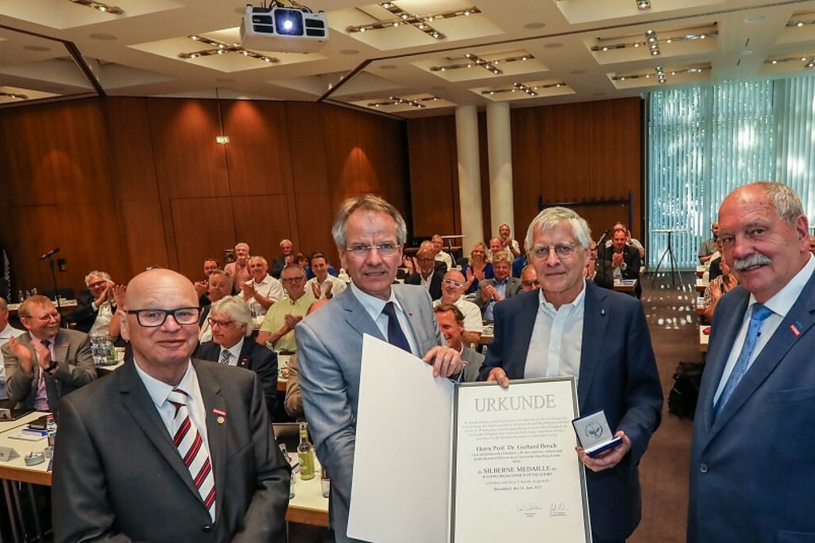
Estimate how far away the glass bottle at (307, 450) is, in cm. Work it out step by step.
Opposite edges: (303, 421), (308, 480)
Physical size ≈ 29.6 cm
Size in the image = √((308 - 303)² + (480 - 421)²) = 59 px
Focal length ≈ 570 px
Depth = focal length × physical size / size in the image = 570 × 29.6 / 59 = 286.0 cm
